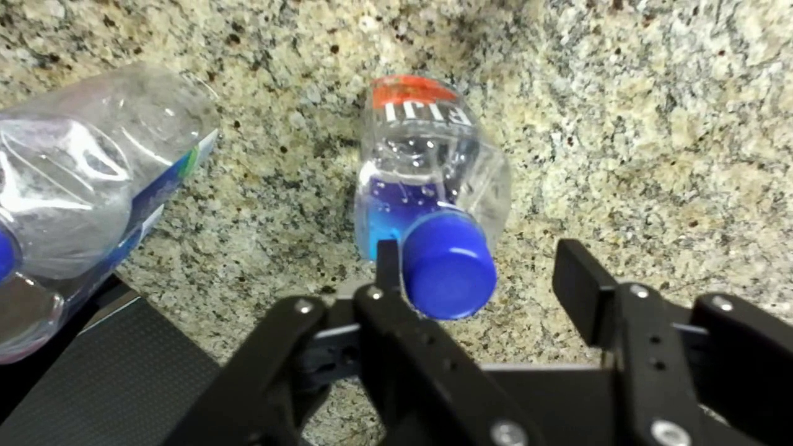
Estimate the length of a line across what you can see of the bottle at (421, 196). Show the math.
Physical span ≈ 6.4 cm
Edges: (356, 189), (509, 206)
Span in the image = √((509 - 356)² + (206 - 189)²) = 154 px
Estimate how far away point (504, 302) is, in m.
0.38
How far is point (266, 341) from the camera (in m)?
0.10
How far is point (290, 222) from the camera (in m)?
0.34
